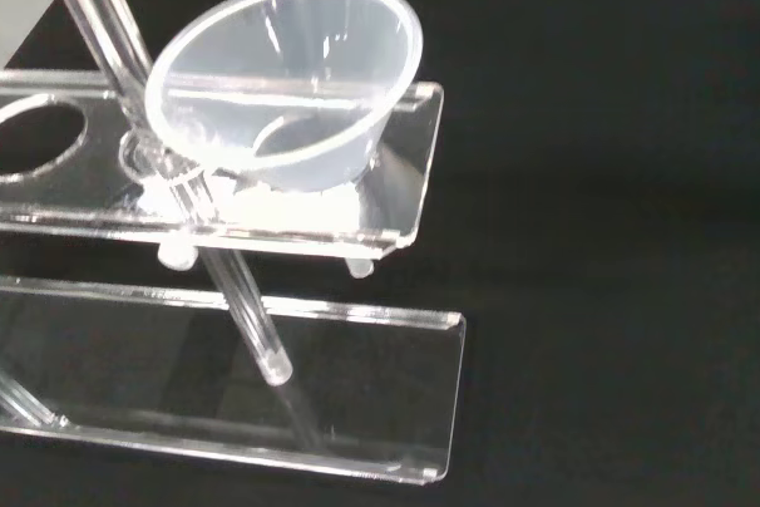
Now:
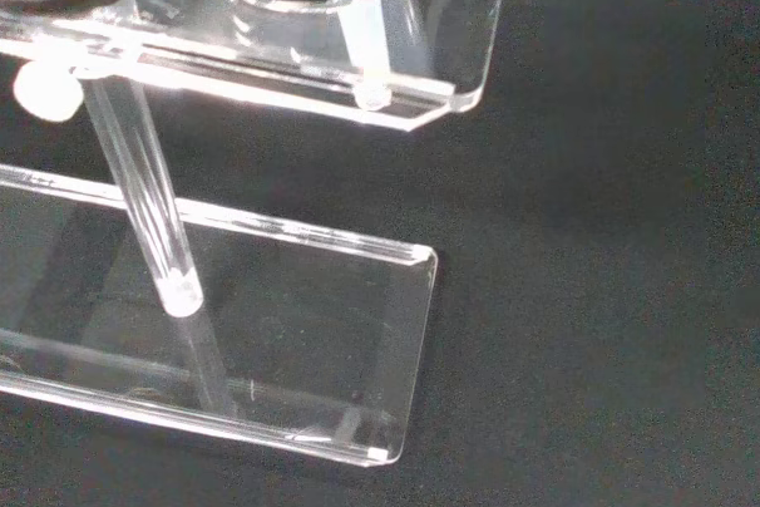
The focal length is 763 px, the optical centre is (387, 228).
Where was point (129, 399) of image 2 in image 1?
[248, 449]
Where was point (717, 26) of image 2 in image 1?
[688, 99]
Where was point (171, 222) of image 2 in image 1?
[261, 318]
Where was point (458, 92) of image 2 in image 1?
[401, 235]
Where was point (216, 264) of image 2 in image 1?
[300, 343]
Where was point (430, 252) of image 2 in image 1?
[460, 317]
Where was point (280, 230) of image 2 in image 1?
[344, 313]
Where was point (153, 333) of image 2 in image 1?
[260, 400]
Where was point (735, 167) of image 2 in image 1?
[706, 217]
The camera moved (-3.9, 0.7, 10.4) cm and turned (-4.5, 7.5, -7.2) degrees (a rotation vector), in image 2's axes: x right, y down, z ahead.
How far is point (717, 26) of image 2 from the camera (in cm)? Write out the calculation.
Same point in image 1: (688, 99)
Lens distortion: small
With the camera's turn undone = (688, 99) rotated by (4.5, -7.5, 7.2) degrees = (598, 75)
Disparity in x = 598 - 717 = -119 px
Pixels from centre = 598 - 387 = 211 px
Depth = (focal length * move right - pixels from centre * move ahead) / disparity = (763 * (-3.9) - 211 * 10.4) / (-119) = (-2975.7 - 2194.4) / (-119) = -5170.1 / (-119) = 43.4 cm
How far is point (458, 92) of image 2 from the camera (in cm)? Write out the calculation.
Same point in image 1: (401, 235)
Lens distortion: small
With the camera's turn undone = (401, 235) rotated by (4.5, -7.5, 7.2) degrees = (304, 170)
Disparity in x = 304 - 458 = -154 px
Pixels from centre = 304 - 387 = -83 px
Depth = (focal length * move right - pixels from centre * move ahead) / disparity = (763 * (-3.9) - (-83) * 10.4) / (-154) = (-2975.7 - (-863.2)) / (-154) = -2112.5 / (-154) = 13.7 cm
